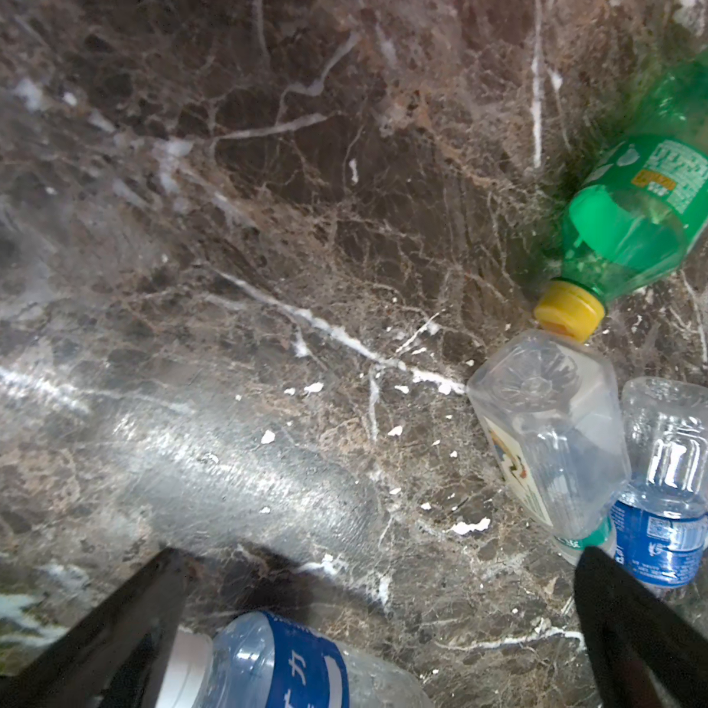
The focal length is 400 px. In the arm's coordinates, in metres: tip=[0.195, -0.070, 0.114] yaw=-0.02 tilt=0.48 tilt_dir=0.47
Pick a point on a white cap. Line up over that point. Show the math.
White cap: at (192, 652)
Going straight down, the gripper lands at: (276, 404)
Offset right in the picture ≈ -0.045 m
Offset up in the picture ≈ -0.080 m
Picture right, in the arm's axes = (cos(yaw), sin(yaw)) = (cos(-0.02), sin(-0.02)) = (1.000, -0.020)
Picture up, in the arm's axes = (-sin(yaw), cos(yaw)) = (0.020, 1.000)
Move = offset right × picture right + offset up × picture up = -0.045 × (1.000, -0.020) + (-0.080) × (0.020, 1.000) = (-0.047, -0.079) m
New position = tip + move = (0.195, -0.070) + (-0.047, -0.079) = (0.148, -0.149) m
Length of the move = √((-0.047)² + (-0.079)²) = 0.092 m
Lined up before moving (within 0.02 m)? 0.092 ≥ 0.02, so no
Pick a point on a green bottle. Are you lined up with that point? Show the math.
Green bottle: at (641, 210)
Going straight down, the gripper lands at: (276, 404)
Offset right in the picture ≈ 0.163 m
Offset up in the picture ≈ 0.082 m
Picture right, in the arm's axes = (cos(yaw), sin(yaw)) = (cos(-0.02), sin(-0.02)) = (1.000, -0.020)
Picture up, in the arm's axes = (-sin(yaw), cos(yaw)) = (0.020, 1.000)
Move = offset right × picture right + offset up × picture up = 0.163 × (1.000, -0.020) + 0.082 × (0.020, 1.000) = (0.165, 0.079) m
New position = tip + move = (0.195, -0.070) + (0.165, 0.079) = (0.360, 0.009) m
Length of the move = √(0.165² + 0.079²) = 0.183 m
Lined up (within 0.02 m)? 0.183 ≥ 0.02, so no
